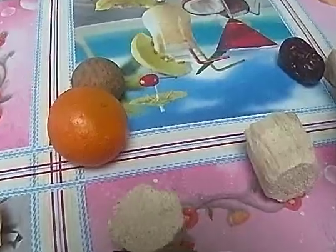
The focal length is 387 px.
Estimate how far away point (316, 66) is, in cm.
17.8
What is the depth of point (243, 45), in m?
0.204
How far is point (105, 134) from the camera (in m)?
0.141
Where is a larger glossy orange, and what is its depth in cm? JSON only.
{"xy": [87, 127], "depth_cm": 13.8}
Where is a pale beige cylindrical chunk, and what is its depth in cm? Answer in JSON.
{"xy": [147, 220], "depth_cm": 12.7}
